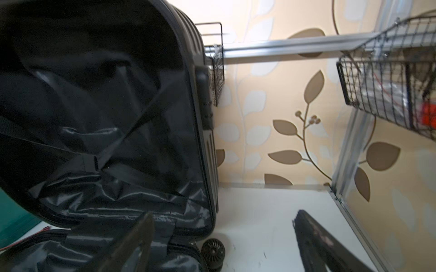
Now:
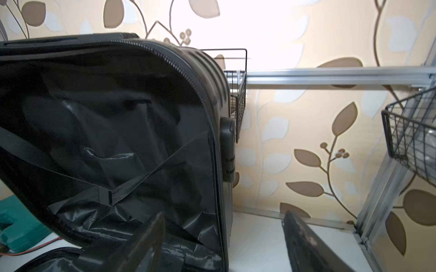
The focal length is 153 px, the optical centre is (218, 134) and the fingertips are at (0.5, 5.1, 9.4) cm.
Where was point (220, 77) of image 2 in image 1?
[195, 32]
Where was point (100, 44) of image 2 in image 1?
out of view
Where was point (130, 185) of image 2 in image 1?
[113, 147]
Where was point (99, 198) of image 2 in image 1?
[85, 166]
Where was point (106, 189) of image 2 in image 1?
[90, 155]
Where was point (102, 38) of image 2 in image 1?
out of view
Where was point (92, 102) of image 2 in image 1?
[69, 70]
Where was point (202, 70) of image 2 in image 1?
[177, 15]
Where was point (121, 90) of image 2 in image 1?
[99, 50]
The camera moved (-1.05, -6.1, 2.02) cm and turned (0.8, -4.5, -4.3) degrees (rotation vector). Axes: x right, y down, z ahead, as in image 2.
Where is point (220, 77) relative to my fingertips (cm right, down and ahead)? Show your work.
In image 1: (195, 32)
Lens distortion: small, but non-square pixels can throw off triangulation
Depth ≈ 16.4 cm
Right of the camera ≈ 0.1 cm
Down from the camera ≈ -5.7 cm
Offset = (right, down, depth) - fingertips = (0.1, -5.7, 16.4) - (0.5, 5.1, 9.4) = (-0.4, -10.8, 7.0) cm
Is that point where the fingertips would close? no
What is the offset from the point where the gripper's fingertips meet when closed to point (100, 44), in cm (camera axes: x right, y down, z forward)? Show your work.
In image 1: out of view, so can't triangulate
Depth ≈ 11.8 cm
Right of the camera ≈ -9.2 cm
Down from the camera ≈ -6.5 cm
Offset = (right, down, depth) - fingertips = (-9.2, -6.5, 11.8) - (0.5, 5.1, 9.4) = (-9.7, -11.6, 2.4) cm
Is that point where the fingertips would close? no
